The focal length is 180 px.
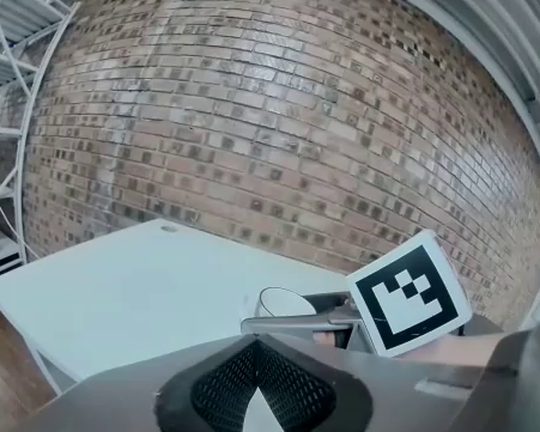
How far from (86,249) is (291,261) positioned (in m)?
0.627

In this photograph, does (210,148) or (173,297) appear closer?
(173,297)

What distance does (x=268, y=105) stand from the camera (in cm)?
61.8

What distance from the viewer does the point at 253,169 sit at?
0.646 metres

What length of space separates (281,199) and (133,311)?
56.5 centimetres

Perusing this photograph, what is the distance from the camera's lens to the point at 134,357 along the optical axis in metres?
0.131

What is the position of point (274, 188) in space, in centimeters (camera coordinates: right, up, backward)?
(1.8, 10.1, -65.8)

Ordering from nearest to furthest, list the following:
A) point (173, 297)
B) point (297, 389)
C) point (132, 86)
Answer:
point (297, 389)
point (173, 297)
point (132, 86)

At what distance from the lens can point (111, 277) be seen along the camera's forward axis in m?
0.233

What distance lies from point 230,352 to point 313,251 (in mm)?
652

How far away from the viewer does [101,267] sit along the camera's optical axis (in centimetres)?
24.1

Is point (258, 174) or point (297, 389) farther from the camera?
point (258, 174)

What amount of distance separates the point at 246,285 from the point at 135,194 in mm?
610

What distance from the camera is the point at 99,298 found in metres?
0.179

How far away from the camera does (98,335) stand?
0.128m

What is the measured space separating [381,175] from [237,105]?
605 mm

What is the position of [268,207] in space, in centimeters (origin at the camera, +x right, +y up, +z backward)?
(-0.4, 3.1, -66.7)

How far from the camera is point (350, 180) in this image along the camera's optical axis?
667 millimetres

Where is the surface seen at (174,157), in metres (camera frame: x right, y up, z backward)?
(-0.359, 0.233, -0.623)

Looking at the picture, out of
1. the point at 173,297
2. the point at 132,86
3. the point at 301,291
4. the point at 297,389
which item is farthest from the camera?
the point at 132,86

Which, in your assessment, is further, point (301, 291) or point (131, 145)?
point (131, 145)

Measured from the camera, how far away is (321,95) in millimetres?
621

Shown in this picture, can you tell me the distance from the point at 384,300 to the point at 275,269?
45.9 centimetres
